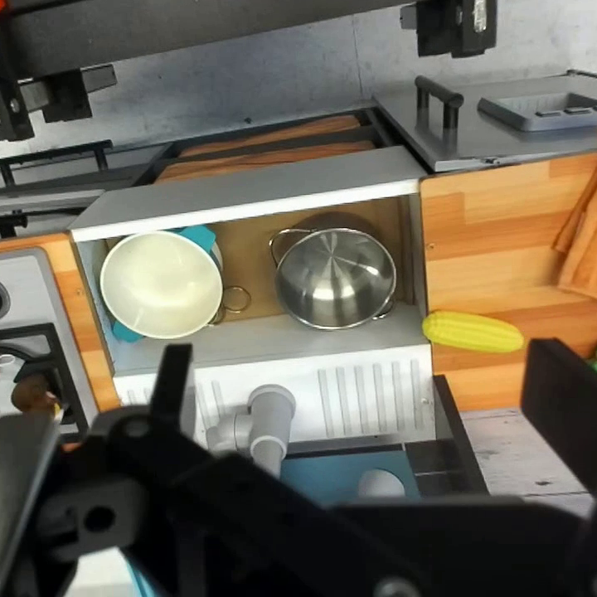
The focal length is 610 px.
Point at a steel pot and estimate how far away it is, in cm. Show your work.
Pixel: (337, 278)
Edges: (275, 279), (393, 261)
Size in pixels = √((393 - 275)² + (279 - 261)²) = 119 px
True size ≈ 12.0 cm
Depth = focal length · true size / size in pixels = 610 · 12.0 / 119 = 61.5 cm
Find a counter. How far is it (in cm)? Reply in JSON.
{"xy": [488, 219], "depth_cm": 53.6}
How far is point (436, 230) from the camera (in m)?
0.54
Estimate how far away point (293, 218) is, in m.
0.64
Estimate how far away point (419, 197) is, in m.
0.54
